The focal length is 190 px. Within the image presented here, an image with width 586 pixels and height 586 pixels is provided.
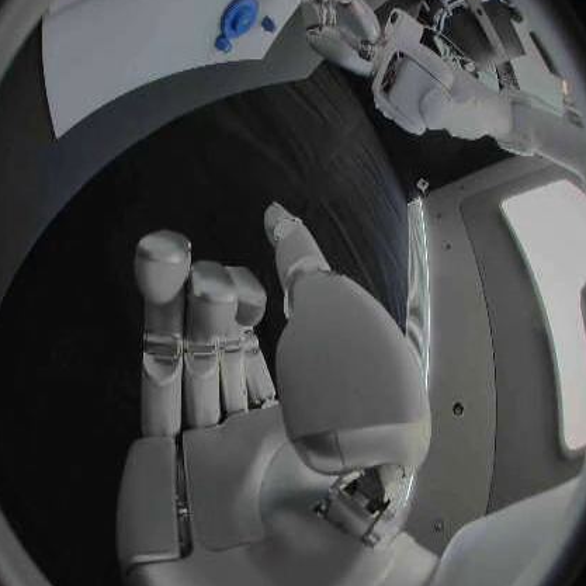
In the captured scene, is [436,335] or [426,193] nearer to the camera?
[436,335]

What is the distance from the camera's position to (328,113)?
130.5cm

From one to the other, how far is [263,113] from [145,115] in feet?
2.786

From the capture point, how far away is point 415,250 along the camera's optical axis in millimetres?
2020

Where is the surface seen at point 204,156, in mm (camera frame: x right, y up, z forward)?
(-316, 403, 578)

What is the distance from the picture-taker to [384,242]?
154.3 cm

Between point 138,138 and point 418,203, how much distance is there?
3252 millimetres

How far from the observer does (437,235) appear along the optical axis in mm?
1922

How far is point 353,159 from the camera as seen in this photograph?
4.688 feet

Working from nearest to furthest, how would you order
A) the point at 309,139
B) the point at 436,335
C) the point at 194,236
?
1. the point at 194,236
2. the point at 309,139
3. the point at 436,335

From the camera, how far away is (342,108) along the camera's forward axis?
1528mm

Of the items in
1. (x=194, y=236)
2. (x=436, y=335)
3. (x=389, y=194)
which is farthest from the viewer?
(x=389, y=194)

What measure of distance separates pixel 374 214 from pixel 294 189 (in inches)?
36.94

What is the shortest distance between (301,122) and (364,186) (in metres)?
0.722

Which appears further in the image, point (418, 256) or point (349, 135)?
point (418, 256)

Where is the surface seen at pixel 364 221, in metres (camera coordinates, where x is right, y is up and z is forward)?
(0.542, 0.430, 1.339)

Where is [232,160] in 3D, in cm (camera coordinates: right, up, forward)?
(-23.4, 42.4, 66.1)

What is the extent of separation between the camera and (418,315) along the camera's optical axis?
5.221 feet

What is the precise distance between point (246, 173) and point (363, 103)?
2.487 metres

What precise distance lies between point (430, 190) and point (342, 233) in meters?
2.426

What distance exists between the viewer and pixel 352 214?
1.225 m

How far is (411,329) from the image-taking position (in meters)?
1.558

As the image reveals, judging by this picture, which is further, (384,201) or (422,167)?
(422,167)
